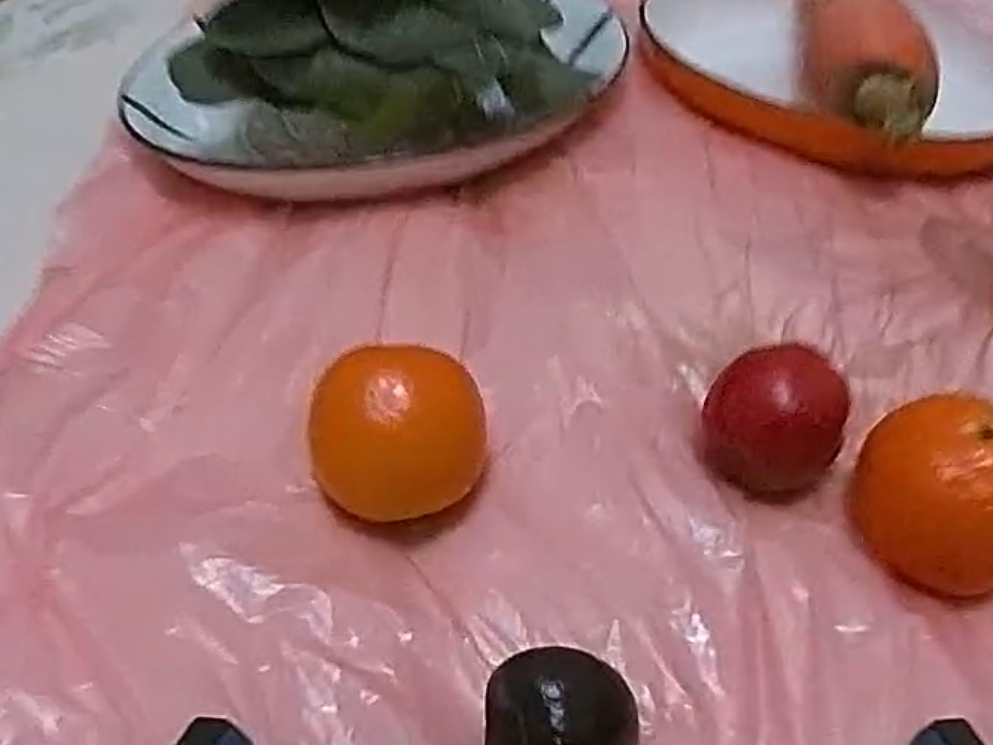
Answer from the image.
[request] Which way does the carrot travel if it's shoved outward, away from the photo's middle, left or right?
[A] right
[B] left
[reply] [A]
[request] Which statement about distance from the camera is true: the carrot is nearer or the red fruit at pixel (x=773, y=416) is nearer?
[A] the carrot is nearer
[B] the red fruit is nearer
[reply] [B]
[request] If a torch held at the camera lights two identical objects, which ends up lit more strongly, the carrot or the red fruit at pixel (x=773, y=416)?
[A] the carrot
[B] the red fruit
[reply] [B]
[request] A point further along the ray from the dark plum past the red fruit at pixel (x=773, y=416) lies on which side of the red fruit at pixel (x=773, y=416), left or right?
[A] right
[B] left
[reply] [A]
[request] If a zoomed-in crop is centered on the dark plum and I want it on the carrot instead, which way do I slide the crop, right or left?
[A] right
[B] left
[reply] [A]
